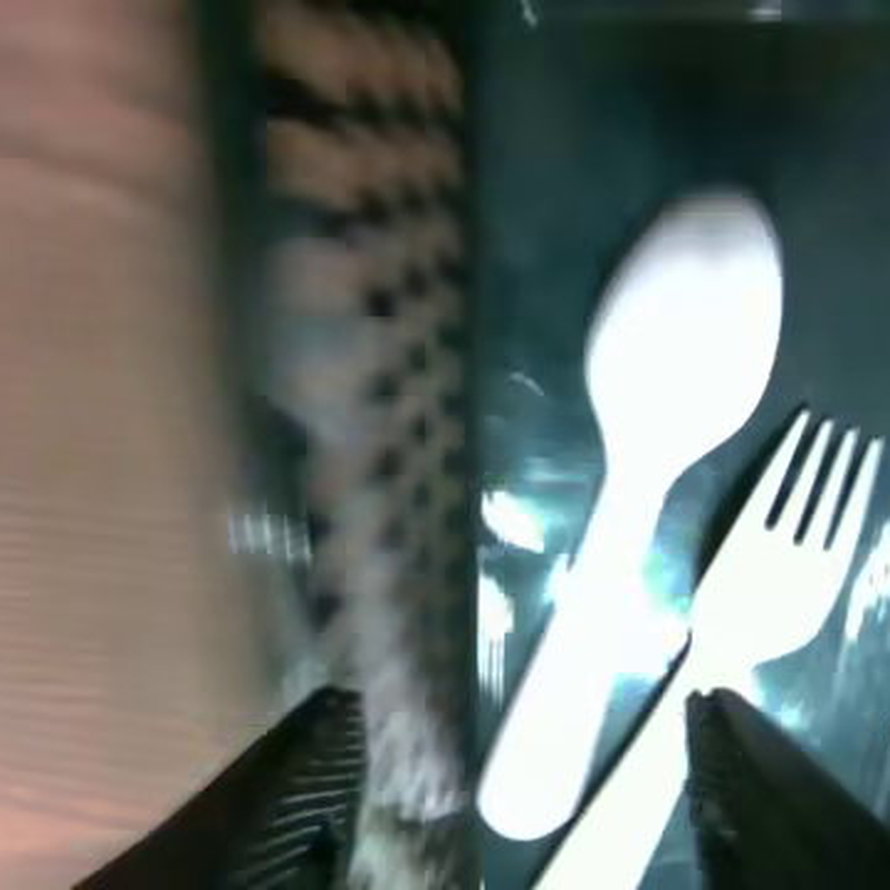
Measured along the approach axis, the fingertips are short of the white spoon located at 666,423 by 3 in.
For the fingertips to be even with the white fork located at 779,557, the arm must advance 3 in.
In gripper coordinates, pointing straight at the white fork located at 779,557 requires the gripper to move down.
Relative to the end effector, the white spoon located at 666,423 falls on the right.
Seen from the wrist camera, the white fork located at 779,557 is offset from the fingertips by 2 in to the right.
